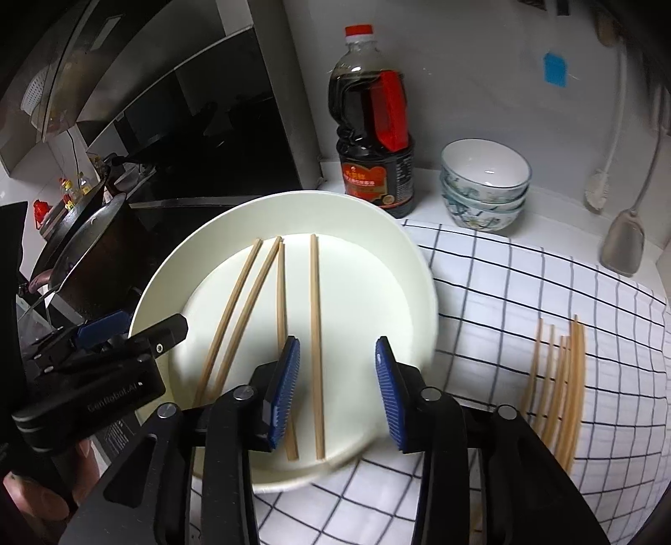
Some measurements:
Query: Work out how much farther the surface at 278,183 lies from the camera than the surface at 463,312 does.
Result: 0.150 metres
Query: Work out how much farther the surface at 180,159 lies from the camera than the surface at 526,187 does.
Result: 0.199 metres
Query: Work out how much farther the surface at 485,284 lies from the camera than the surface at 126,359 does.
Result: 0.165 metres
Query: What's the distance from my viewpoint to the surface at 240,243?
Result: 0.314 metres
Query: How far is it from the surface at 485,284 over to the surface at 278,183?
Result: 0.340 metres
